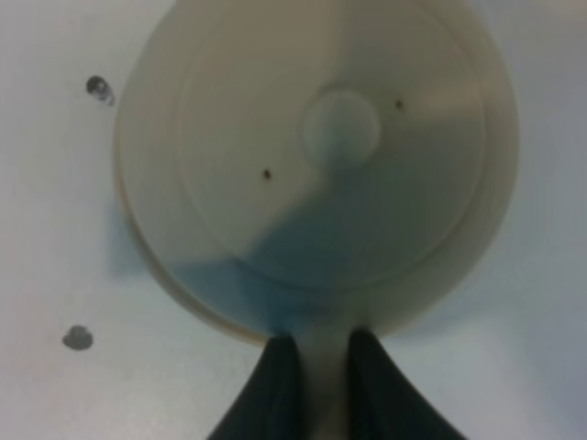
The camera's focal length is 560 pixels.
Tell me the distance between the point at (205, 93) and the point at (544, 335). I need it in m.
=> Approximately 0.134 m.
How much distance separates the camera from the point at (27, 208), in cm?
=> Roughly 17.0 cm from the viewpoint.
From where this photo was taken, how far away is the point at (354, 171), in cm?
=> Close to 16.4 cm.
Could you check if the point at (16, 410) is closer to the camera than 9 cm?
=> no
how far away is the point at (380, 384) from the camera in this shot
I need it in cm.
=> 9.3 cm from the camera.
